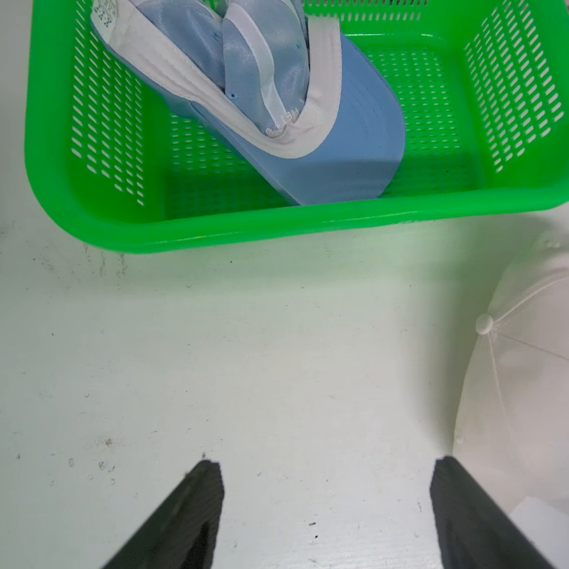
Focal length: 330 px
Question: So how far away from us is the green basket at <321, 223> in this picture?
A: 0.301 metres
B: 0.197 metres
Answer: B

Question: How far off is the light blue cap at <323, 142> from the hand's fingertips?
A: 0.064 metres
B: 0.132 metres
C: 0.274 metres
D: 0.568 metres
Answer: C

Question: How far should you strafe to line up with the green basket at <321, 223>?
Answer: 0.005 metres left.

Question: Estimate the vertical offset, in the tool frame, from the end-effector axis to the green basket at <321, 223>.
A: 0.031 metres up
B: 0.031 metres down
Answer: A

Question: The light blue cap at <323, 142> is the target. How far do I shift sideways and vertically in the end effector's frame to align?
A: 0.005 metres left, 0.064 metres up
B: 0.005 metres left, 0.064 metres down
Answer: A

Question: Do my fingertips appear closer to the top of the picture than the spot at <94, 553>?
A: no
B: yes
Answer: B

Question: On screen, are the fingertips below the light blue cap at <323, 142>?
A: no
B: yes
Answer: B

